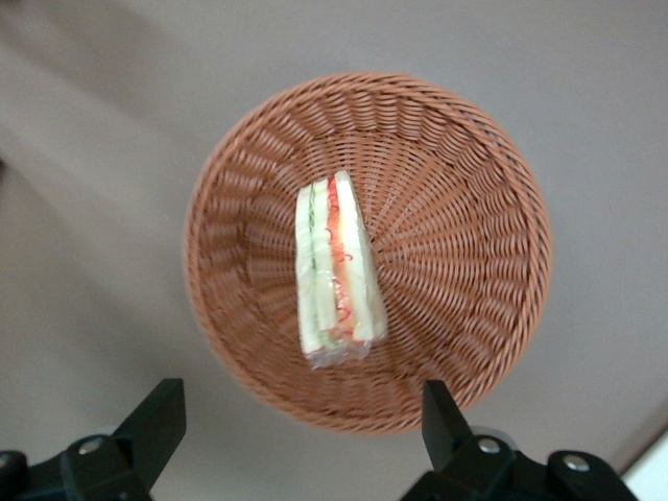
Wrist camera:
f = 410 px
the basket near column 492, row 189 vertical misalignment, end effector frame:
up by 3.1 inches
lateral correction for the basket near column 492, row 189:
right
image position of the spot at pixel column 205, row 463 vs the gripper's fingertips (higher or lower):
lower
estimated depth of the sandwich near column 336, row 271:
11.2 inches
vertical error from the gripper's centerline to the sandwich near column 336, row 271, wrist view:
up by 0.8 inches
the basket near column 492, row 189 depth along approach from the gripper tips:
6.7 inches
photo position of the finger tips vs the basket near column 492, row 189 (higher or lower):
lower
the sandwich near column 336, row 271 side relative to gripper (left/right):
right
